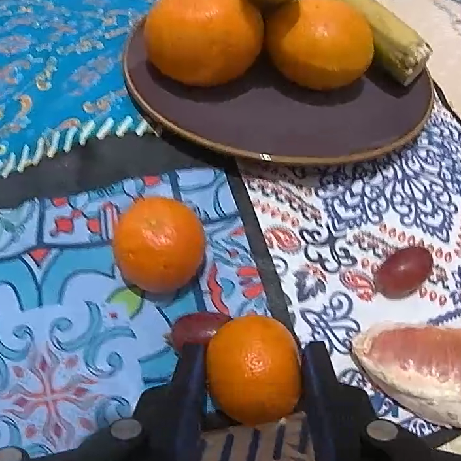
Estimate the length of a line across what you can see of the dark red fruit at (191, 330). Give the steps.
Physical span ≈ 2.4 cm
Opposite edges: (169, 338), (230, 317)
Apparent span = √((230 - 169)² + (338 - 317)²) = 65 px
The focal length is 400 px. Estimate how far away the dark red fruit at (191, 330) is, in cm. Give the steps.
Distance from the camera = focal length · physical span / apparent span = 400 · 2.4 / 65 = 14.8 cm
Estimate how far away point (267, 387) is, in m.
0.11
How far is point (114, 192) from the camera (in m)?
0.18
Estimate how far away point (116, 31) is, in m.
0.24
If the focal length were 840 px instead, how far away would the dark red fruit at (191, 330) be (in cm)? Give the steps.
Distance from the camera = focal length · physical span / apparent span = 840 · 2.4 / 65 = 31.0 cm
